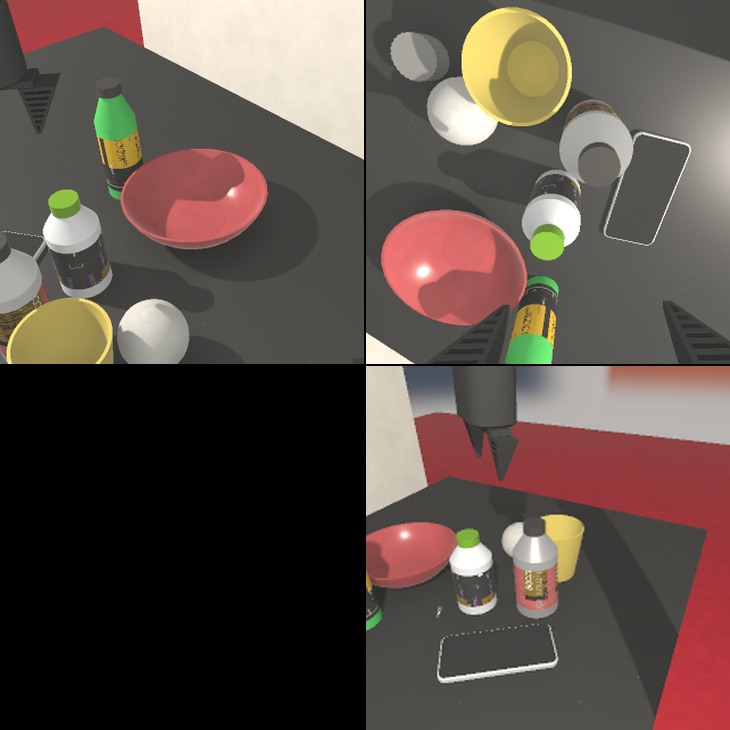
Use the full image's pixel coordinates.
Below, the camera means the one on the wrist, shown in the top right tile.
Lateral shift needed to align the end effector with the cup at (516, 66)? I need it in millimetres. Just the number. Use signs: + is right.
-71
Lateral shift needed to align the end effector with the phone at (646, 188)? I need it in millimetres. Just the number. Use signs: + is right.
+77
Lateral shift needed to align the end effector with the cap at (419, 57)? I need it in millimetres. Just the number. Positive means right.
-157
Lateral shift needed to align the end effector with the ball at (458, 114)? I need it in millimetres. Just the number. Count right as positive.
-114
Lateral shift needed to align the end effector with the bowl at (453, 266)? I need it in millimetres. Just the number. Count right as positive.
-184
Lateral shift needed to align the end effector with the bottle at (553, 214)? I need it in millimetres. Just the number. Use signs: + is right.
-29
